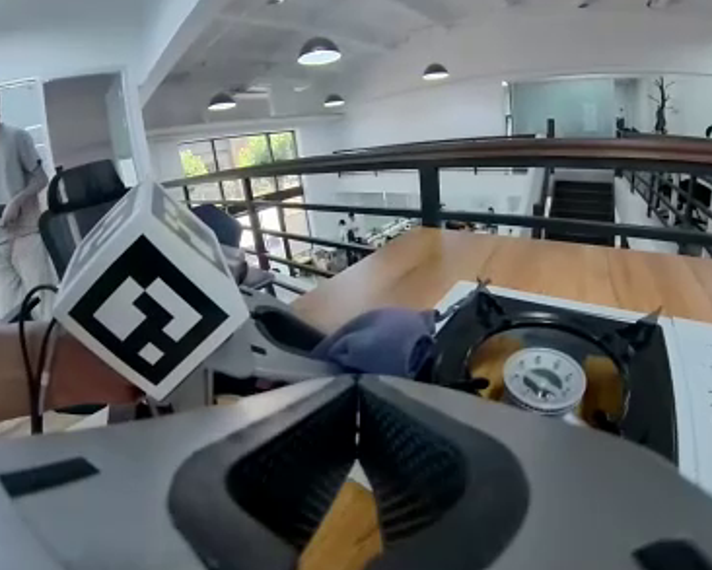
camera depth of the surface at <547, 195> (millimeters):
4706
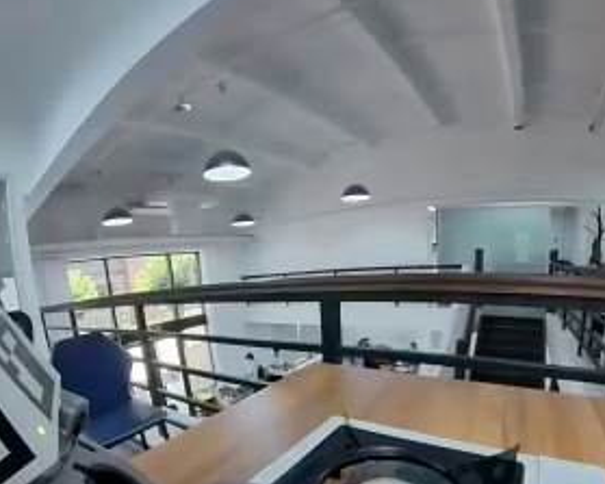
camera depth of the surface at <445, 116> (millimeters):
5669
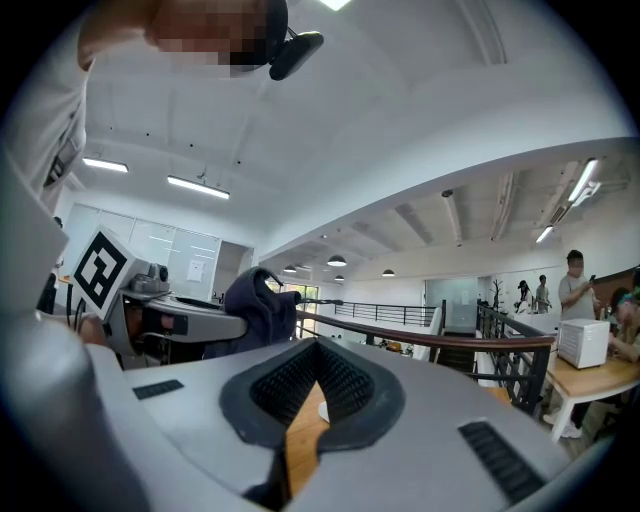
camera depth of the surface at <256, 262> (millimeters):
3824
